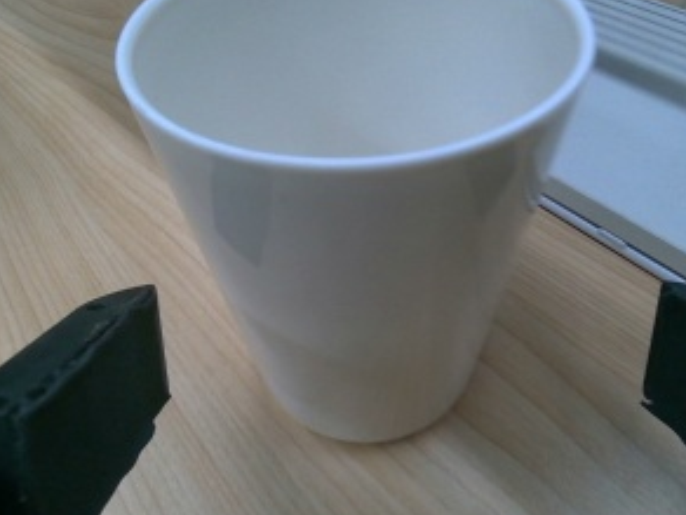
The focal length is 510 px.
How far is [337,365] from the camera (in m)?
0.107

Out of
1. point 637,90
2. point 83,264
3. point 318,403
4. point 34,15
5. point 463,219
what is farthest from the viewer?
point 34,15

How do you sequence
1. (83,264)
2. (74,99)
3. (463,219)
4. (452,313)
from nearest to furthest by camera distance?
(463,219) < (452,313) < (83,264) < (74,99)

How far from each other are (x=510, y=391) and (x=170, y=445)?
98 millimetres

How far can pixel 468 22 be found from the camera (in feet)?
0.371

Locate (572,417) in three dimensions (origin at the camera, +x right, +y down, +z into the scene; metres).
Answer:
(0.065, 0.045, 0.141)

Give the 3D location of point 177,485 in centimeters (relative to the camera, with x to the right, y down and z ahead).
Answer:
(-4.4, 6.0, 13.5)

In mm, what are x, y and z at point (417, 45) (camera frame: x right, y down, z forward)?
(18, -50, 122)

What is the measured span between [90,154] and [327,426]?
167 millimetres

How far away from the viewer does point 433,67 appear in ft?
0.403

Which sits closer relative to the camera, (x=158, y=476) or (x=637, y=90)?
(x=158, y=476)

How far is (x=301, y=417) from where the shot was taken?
5.45 inches

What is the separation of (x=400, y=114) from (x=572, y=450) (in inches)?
3.99

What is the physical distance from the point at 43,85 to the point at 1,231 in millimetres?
103

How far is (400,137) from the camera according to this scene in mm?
136

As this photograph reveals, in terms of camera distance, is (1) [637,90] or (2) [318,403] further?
(1) [637,90]

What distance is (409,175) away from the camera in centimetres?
6.8

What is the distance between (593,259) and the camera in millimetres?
175

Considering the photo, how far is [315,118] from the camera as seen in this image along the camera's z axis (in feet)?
0.435

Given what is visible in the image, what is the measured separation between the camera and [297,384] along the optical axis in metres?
0.120

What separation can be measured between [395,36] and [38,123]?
0.197 meters

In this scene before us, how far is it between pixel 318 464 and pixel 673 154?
0.542 feet

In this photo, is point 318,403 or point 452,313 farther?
point 318,403
